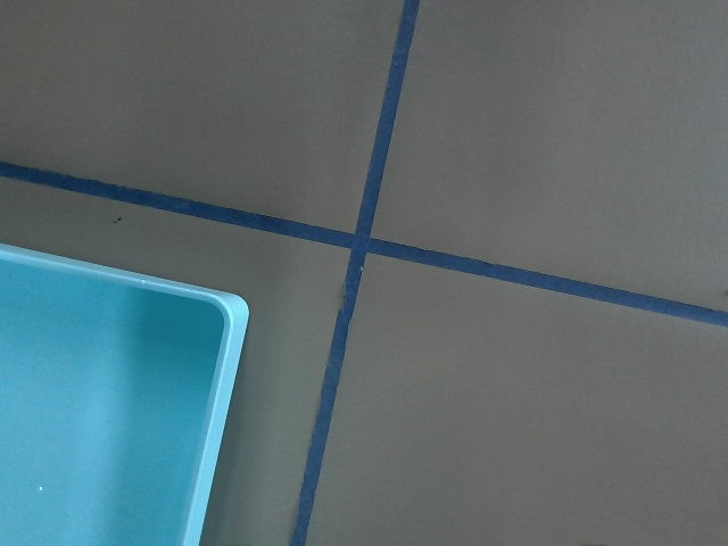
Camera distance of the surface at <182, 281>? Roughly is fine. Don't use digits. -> three hundred fifty-three millimetres
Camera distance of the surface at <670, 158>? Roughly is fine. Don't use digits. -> three hundred sixty-six millimetres
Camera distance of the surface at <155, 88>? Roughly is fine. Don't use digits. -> three hundred forty-nine millimetres
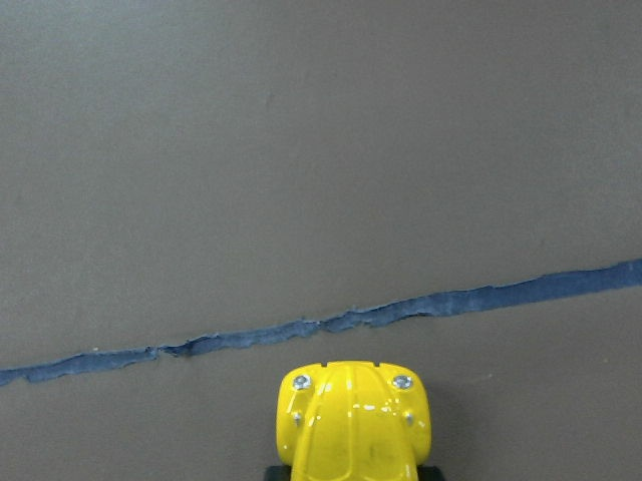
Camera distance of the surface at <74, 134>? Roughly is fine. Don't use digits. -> two hundred twenty-four millimetres
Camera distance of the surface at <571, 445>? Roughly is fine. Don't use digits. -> one hundred sixty-four millimetres
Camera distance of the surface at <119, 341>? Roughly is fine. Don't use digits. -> one hundred ninety-three millimetres
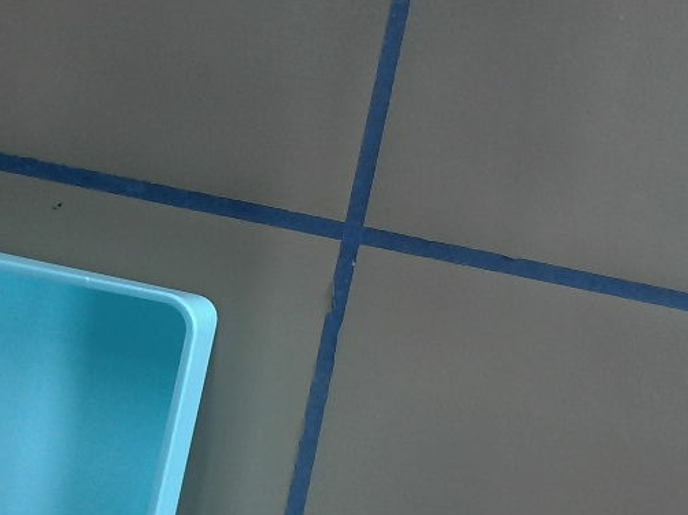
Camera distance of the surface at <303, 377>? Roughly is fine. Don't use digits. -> three hundred fifty-five millimetres
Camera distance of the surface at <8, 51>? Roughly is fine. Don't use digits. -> three hundred fifty-two millimetres
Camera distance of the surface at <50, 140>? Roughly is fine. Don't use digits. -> three hundred fifty-three millimetres
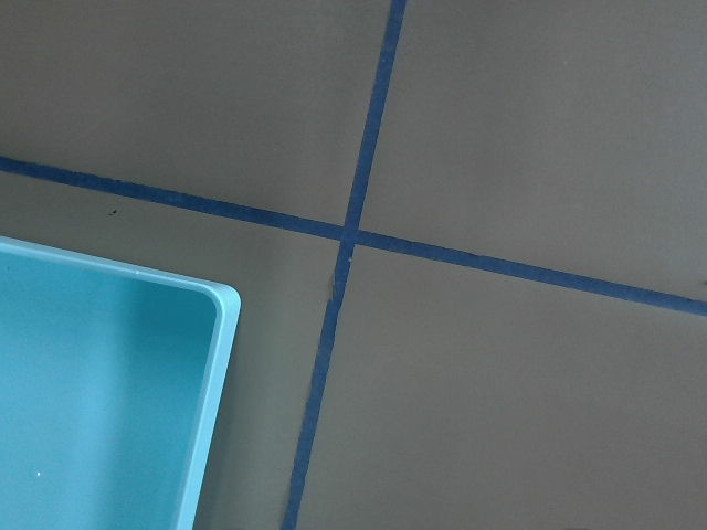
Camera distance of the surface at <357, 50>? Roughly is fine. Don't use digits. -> three hundred fifty-four millimetres
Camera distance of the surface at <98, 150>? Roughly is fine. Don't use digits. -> three hundred forty-eight millimetres
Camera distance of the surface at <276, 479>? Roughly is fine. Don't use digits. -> three hundred fifty-eight millimetres
